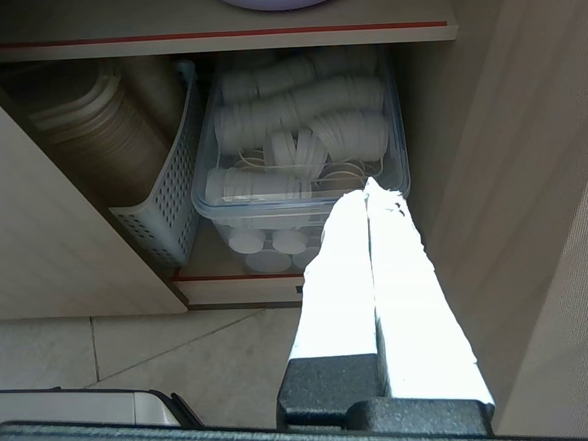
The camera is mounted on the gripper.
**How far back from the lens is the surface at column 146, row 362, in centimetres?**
Approx. 76.8 cm.

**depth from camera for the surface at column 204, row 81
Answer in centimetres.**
Approx. 78.5 cm.

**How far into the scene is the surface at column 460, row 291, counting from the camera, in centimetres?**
Approx. 42.0 cm.

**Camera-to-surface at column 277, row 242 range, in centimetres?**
Approx. 65.9 cm.

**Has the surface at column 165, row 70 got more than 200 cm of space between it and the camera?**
No.

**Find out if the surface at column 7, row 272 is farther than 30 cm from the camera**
Yes.

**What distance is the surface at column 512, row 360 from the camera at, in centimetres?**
Approx. 29.7 cm.

